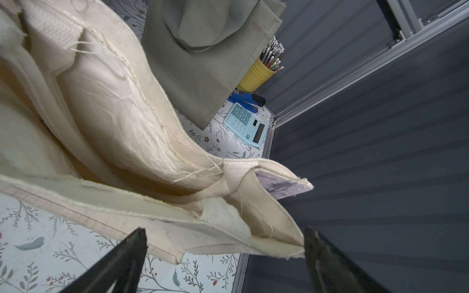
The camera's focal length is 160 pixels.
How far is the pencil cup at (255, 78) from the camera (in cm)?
56.3
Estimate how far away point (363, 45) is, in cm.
49.9
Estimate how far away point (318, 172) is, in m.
0.47
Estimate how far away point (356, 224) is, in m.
0.33
